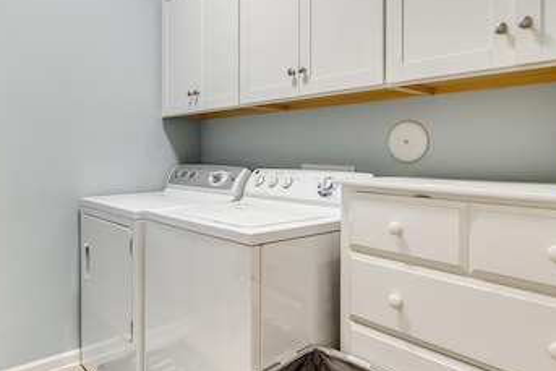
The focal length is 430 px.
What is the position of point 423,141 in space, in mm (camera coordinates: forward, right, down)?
(1747, 562, -181)

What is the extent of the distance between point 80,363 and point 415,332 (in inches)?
72.8

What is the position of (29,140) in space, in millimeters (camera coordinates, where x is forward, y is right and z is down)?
(2027, -1243, -230)

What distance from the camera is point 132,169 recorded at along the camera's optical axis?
2424 millimetres

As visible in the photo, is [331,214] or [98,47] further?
[98,47]

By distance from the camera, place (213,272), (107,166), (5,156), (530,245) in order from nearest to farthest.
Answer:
1. (530,245)
2. (213,272)
3. (5,156)
4. (107,166)

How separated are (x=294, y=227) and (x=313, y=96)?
620mm

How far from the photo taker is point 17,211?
2017 mm

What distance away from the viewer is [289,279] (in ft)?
4.50

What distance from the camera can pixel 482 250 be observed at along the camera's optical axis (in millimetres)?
1139

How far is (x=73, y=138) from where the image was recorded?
218 centimetres

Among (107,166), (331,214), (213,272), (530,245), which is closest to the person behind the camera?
(530,245)

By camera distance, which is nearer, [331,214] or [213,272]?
[213,272]

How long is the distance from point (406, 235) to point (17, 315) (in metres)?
1.90

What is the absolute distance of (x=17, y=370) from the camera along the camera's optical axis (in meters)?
2.07

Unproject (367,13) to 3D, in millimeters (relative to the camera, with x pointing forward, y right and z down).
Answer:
(1533, 311, -621)

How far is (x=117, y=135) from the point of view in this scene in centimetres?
235

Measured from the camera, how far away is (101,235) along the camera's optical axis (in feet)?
6.51

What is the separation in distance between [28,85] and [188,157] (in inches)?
40.6

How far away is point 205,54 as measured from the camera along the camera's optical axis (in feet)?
7.23

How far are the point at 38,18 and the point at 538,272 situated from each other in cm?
228

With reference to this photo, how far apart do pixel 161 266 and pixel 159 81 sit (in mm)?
1320
